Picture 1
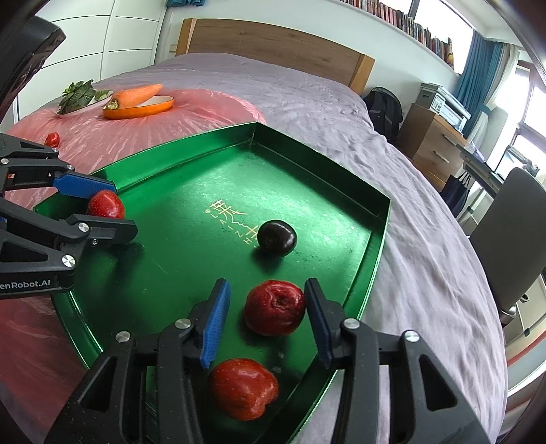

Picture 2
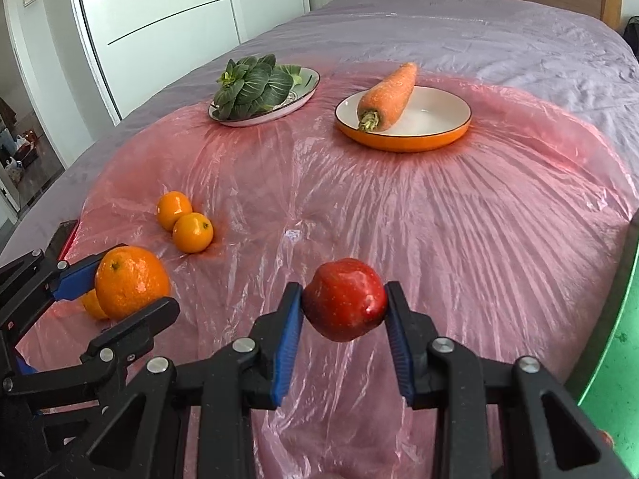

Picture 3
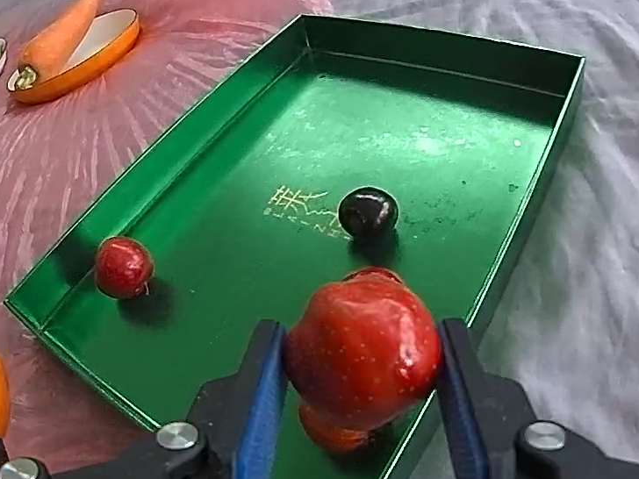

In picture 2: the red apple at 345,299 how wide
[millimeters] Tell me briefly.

The red apple at 345,299 is roughly 32 mm across.

